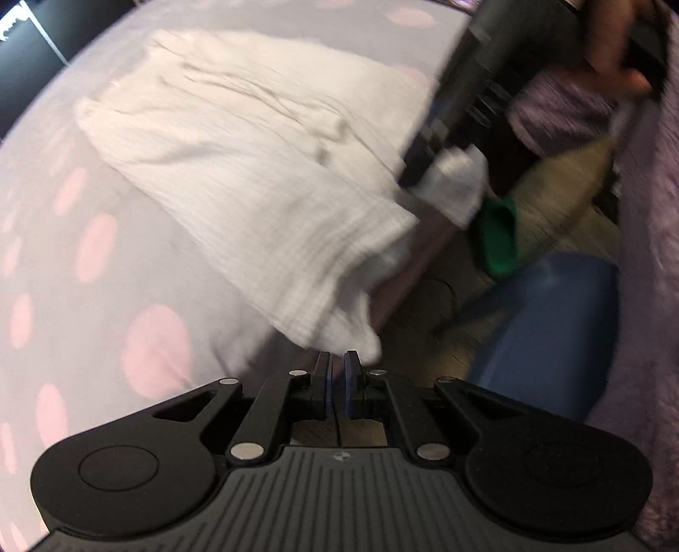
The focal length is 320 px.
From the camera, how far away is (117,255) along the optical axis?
21.7 cm

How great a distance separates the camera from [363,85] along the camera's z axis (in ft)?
0.771

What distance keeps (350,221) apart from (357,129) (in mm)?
78

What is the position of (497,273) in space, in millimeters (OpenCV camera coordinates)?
(342, -26, 626)

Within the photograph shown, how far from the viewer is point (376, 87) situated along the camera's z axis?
0.232m

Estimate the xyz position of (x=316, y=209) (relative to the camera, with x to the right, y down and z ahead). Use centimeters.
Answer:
(-1.5, -5.0, 20.1)

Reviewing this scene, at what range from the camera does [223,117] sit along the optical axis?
256 millimetres

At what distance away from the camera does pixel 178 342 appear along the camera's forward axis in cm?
18.1

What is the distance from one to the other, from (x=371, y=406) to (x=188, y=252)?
0.558ft

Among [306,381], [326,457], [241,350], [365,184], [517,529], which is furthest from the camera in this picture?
[365,184]

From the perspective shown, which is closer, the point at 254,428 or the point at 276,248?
the point at 254,428

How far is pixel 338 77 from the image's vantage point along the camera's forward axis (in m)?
0.243

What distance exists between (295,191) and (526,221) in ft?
2.210

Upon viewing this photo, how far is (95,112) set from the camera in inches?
11.79

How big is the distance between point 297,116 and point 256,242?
119mm

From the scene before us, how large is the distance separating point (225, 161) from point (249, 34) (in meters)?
0.305

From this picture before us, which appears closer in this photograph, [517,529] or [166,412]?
[517,529]

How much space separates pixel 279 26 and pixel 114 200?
347mm

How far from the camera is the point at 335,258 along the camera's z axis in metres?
0.196

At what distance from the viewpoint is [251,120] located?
24.9cm

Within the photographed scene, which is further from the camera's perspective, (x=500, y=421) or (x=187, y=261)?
(x=187, y=261)

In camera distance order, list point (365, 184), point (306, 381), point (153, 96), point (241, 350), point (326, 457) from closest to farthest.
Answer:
1. point (326, 457)
2. point (306, 381)
3. point (241, 350)
4. point (365, 184)
5. point (153, 96)

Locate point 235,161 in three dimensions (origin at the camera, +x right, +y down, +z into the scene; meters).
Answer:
(-0.085, -0.101, 0.232)
